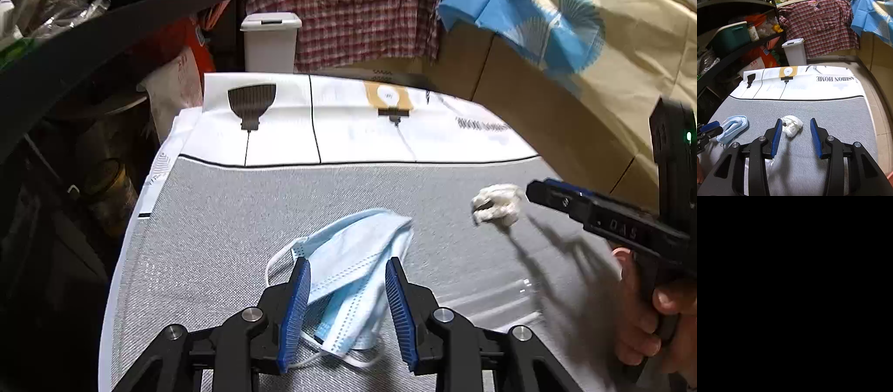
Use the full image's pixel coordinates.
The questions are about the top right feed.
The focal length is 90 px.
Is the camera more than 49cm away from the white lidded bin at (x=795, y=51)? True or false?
True
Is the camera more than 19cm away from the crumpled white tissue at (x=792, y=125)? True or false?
False
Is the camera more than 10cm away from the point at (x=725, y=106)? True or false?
True
